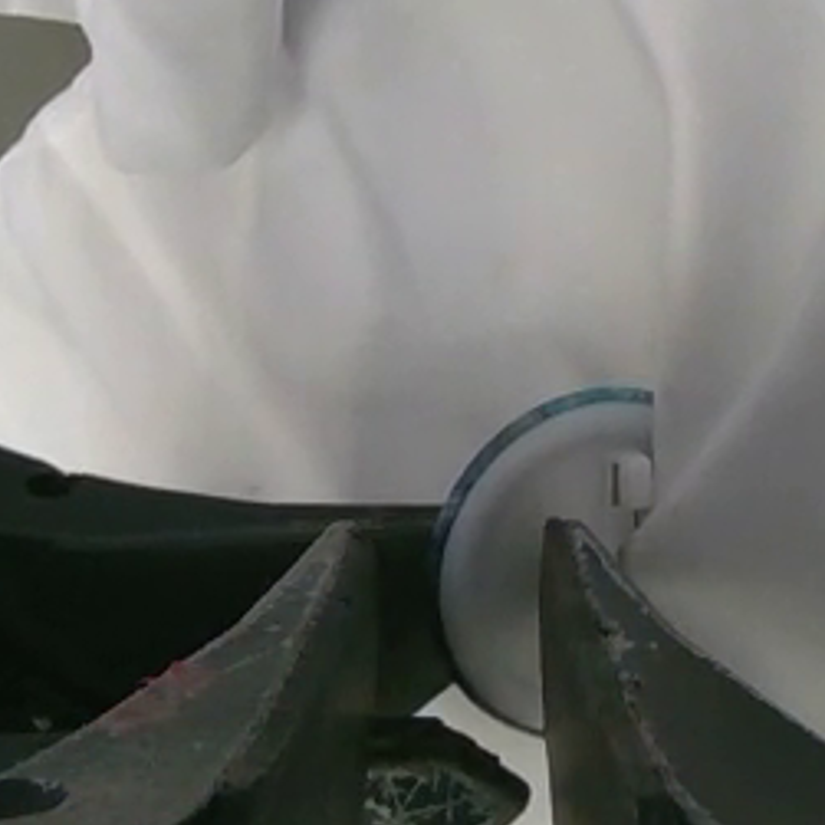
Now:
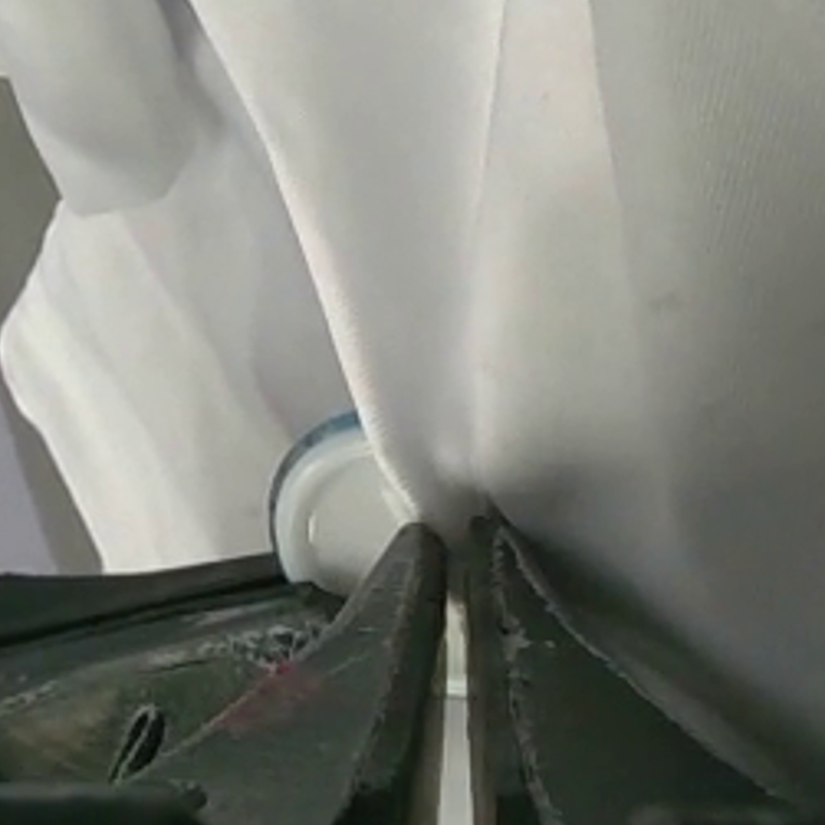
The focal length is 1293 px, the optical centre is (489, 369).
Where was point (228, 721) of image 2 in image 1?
on the gripper
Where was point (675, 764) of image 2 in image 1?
on the gripper
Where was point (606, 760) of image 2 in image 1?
on the gripper
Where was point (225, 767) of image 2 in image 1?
on the gripper
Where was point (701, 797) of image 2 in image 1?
on the gripper
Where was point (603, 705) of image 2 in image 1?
on the gripper
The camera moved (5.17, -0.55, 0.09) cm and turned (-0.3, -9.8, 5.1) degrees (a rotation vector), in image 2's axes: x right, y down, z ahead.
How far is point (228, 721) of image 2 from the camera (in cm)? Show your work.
Match in image 1: it moves with the camera, so can't triangulate
Depth ≈ 8.9 cm
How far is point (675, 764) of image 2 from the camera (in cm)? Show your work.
Match in image 1: it moves with the camera, so can't triangulate
Depth ≈ 8.1 cm
